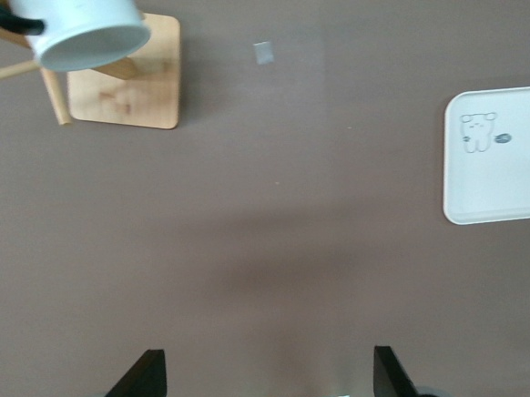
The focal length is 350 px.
alignment offset from the tool axis to the white cup (inches; count right and up as positive): (-6.6, 8.3)
the white cup distance along gripper axis (inches): 6.1
